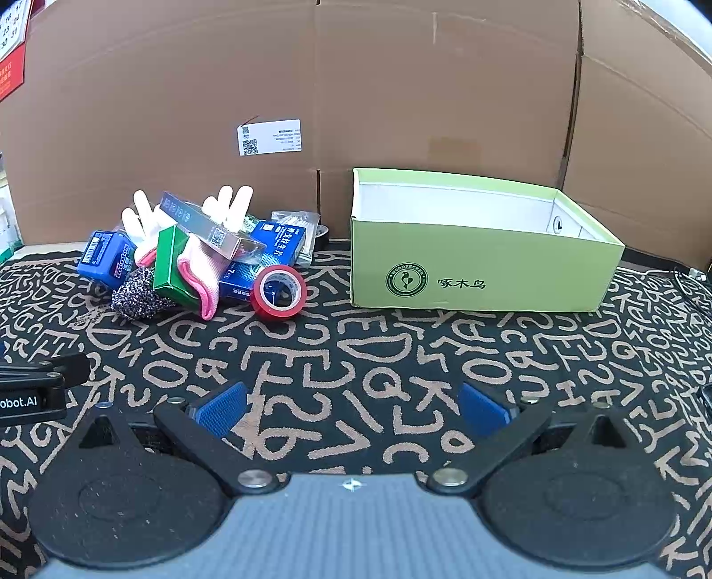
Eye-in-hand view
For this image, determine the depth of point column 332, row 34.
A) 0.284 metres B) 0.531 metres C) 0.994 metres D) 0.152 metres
A
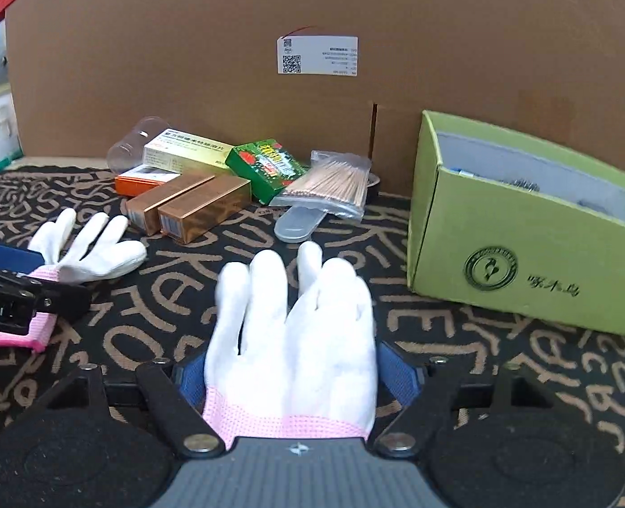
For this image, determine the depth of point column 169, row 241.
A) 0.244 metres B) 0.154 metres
A
